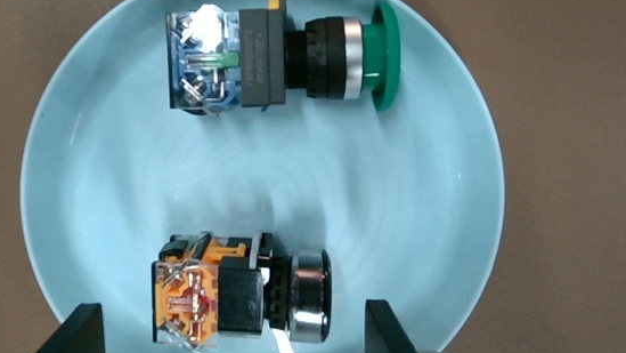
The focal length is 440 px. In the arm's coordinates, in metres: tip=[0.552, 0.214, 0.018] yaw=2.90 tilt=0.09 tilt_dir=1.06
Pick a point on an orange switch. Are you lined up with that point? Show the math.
Orange switch: pixel (240, 289)
Going straight down, the gripper lands at: (237, 310)
Gap right in the picture ≈ 0.001 m
Gap up in the picture ≈ 0.008 m
Picture right, in the arm's axes = (cos(yaw), sin(yaw)) = (cos(2.90), sin(2.90)) = (-0.971, 0.239)
Picture up, in the arm's axes = (-sin(yaw), cos(yaw)) = (-0.239, -0.971)
Move = gap right × picture right + gap up × picture up = 0.001 × (-0.971, 0.239) + 0.008 × (-0.239, -0.971) = (-0.003, -0.008) m
Goal = tip + move = (0.552, 0.214) + (-0.003, -0.008) = (0.549, 0.206) m
Distance to move = √((-0.003)² + (-0.008)²) = 0.009 m
Lined up (within 0.02 m)? 0.009 < 0.02, so yes
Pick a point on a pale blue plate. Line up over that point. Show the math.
Pale blue plate: pixel (100, 151)
Going straight down, the gripper lands at: (237, 310)
Gap right in the picture ≈ -0.058 m
Gap up in the picture ≈ 0.055 m
Picture right, in the arm's axes = (cos(yaw), sin(yaw)) = (cos(2.90), sin(2.90)) = (-0.971, 0.239)
Picture up, in the arm's axes = (-sin(yaw), cos(yaw)) = (-0.239, -0.971)
Move = gap right × picture right + gap up × picture up = -0.058 × (-0.971, 0.239) + 0.055 × (-0.239, -0.971) = (0.043, -0.067) m
Goal = tip + move = (0.552, 0.214) + (0.043, -0.067) = (0.595, 0.147) m
Distance to move = √(0.043² + (-0.067)²) = 0.080 m
Lined up before the move (within 0.02 m)? 0.080 ≥ 0.02, so no
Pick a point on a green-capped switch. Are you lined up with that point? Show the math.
Green-capped switch: pixel (273, 58)
Going straight down, the gripper lands at: (237, 310)
Gap right in the picture ≈ 0.015 m
Gap up in the picture ≈ 0.091 m
Picture right, in the arm's axes = (cos(yaw), sin(yaw)) = (cos(2.90), sin(2.90)) = (-0.971, 0.239)
Picture up, in the arm's axes = (-sin(yaw), cos(yaw)) = (-0.239, -0.971)
Move = gap right × picture right + gap up × picture up = 0.015 × (-0.971, 0.239) + 0.091 × (-0.239, -0.971) = (-0.036, -0.085) m
Goal = tip + move = (0.552, 0.214) + (-0.036, -0.085) = (0.516, 0.129) m
Distance to move = √((-0.036)² + (-0.085)²) = 0.092 m
Lined up (within 0.02 m)? 0.092 ≥ 0.02, so no
